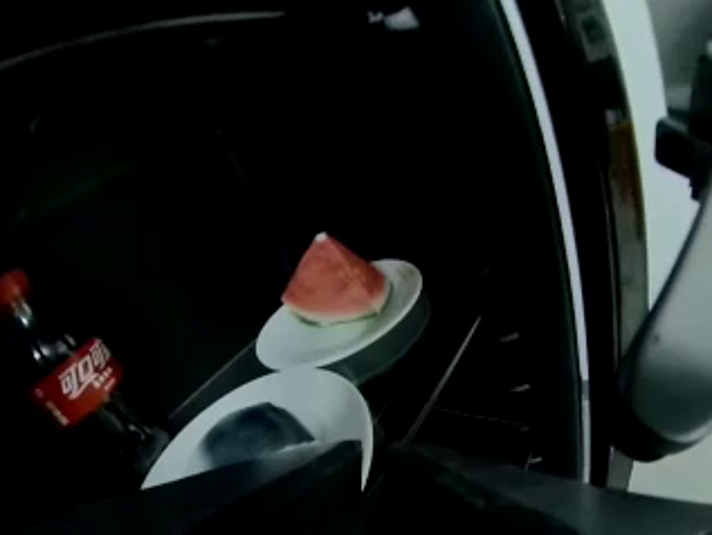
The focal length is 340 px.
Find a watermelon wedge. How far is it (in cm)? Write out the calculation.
Position in the image: (333, 284)
Edges: (316, 323), (358, 254)
Size in pixels = √((358 − 316)² + (323 − 254)²) = 81 px
Physical size ≈ 6.4 cm
Distance from the camera = focal length × physical size ÷ size in pixels = 340 × 6.4 ÷ 81 = 26.9 cm
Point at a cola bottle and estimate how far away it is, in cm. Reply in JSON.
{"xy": [64, 374], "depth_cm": 14.2}
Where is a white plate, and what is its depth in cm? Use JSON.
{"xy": [259, 437], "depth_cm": 16.1}
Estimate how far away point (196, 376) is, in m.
0.280
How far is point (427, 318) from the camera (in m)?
0.254
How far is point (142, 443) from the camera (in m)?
0.178
